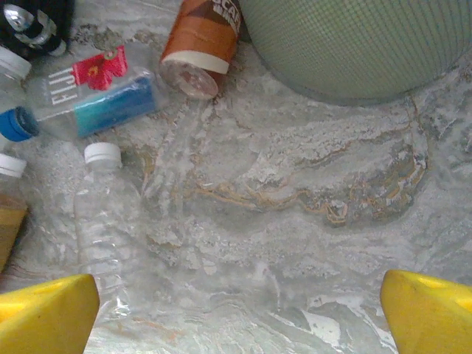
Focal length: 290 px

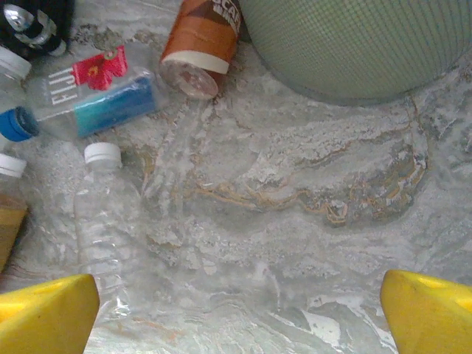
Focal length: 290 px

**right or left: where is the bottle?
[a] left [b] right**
[a]

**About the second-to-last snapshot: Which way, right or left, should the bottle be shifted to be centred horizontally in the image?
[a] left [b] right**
[b]

